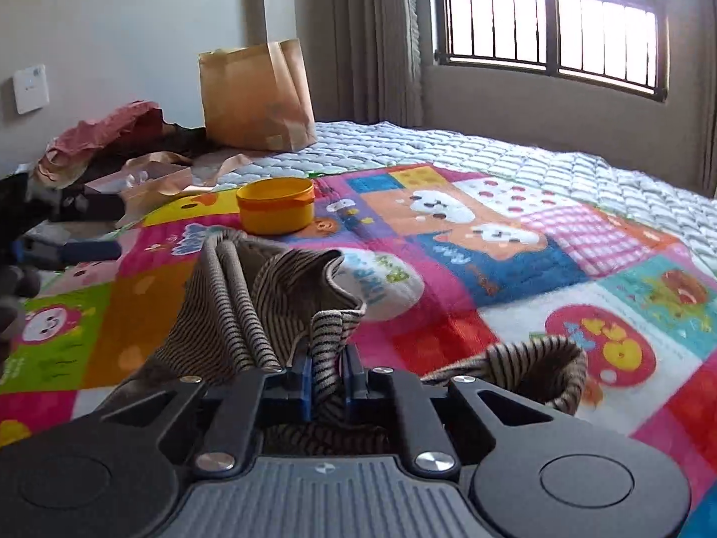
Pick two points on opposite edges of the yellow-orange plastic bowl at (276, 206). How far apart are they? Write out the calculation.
Physical span ≈ 11.6 cm
Edges: (239, 212), (314, 201)
Span in the image = √((314 − 239)² + (212 − 201)²) = 76 px
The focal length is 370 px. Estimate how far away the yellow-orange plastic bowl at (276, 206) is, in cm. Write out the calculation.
Distance from the camera = focal length × physical span ÷ span in the image = 370 × 11.6 ÷ 76 = 56.5 cm
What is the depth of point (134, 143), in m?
1.029
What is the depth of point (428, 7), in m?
1.755
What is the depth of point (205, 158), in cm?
109.4
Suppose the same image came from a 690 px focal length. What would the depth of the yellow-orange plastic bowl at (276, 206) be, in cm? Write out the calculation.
Distance from the camera = focal length × physical span ÷ span in the image = 690 × 11.6 ÷ 76 = 105.3 cm
